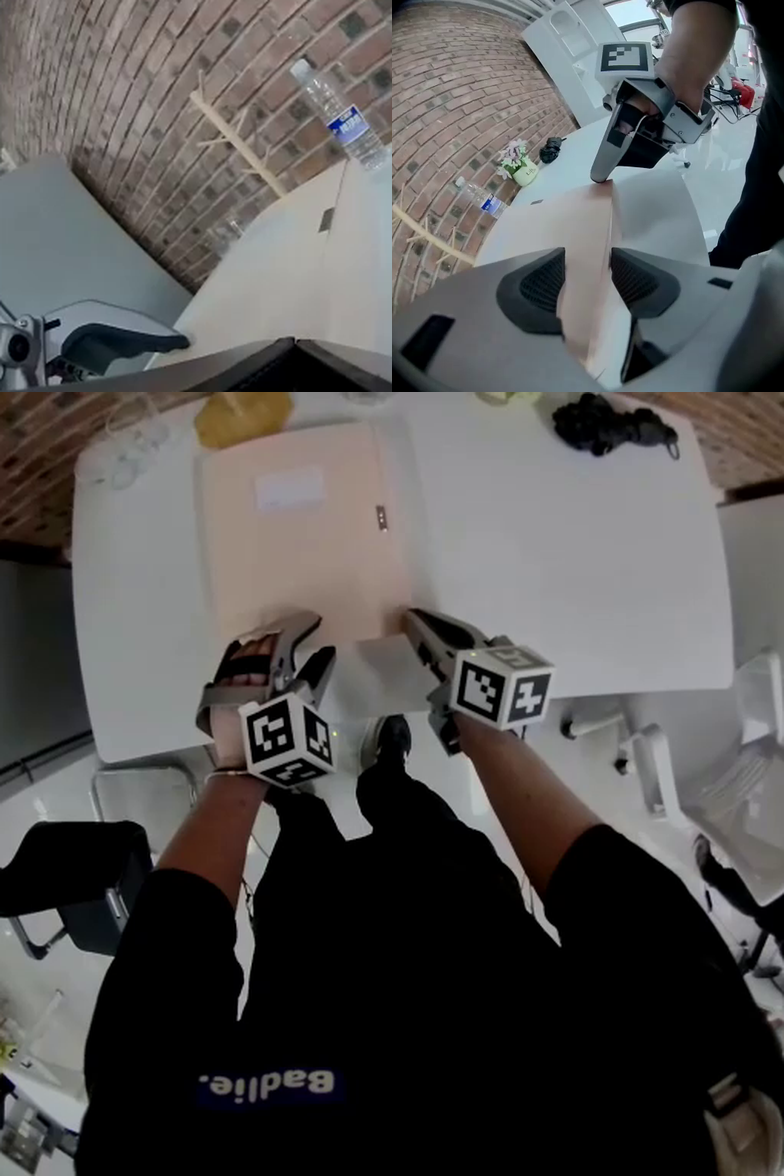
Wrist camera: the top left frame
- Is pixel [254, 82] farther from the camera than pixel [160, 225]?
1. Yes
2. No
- 2
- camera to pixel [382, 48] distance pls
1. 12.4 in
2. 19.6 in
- 1
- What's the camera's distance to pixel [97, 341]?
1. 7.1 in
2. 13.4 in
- 1
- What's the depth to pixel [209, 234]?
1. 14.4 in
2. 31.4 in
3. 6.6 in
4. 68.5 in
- 2
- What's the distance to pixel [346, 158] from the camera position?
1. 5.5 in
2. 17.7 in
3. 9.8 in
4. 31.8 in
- 2
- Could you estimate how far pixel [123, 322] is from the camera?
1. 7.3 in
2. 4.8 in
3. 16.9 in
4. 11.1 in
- 1
